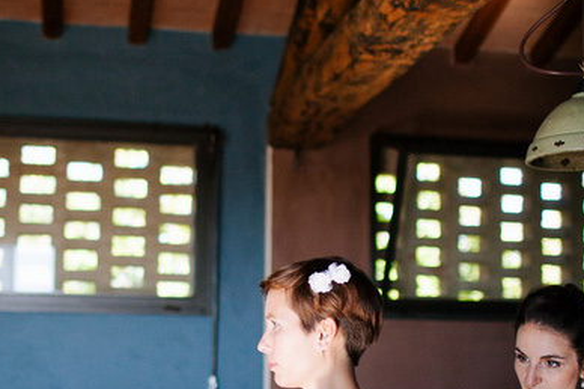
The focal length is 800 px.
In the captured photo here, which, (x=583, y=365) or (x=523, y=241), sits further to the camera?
(x=523, y=241)

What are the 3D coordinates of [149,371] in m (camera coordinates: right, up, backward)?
(-0.73, -0.91, -4.01)

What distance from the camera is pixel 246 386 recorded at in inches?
161

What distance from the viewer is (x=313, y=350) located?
79.4 inches

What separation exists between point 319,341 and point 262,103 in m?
2.50

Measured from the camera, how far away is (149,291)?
407 cm

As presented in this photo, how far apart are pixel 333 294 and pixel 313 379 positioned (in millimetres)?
222

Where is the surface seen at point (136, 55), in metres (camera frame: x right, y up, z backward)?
(-0.84, 0.74, -4.28)

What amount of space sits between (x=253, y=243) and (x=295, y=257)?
237mm

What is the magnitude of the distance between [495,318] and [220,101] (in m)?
1.88

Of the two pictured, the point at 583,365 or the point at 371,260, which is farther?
the point at 371,260

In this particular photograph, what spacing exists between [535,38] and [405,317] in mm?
1728

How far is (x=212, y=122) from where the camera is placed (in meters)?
4.30

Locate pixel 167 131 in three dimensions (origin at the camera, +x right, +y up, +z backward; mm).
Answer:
(-658, 330, -4207)

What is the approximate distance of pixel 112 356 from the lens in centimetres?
399

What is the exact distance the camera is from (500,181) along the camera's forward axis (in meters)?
4.43

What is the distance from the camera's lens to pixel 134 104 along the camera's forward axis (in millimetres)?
4230

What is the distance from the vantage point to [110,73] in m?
4.24

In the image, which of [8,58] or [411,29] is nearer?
[411,29]

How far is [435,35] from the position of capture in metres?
2.67

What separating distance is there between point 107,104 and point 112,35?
1.24ft
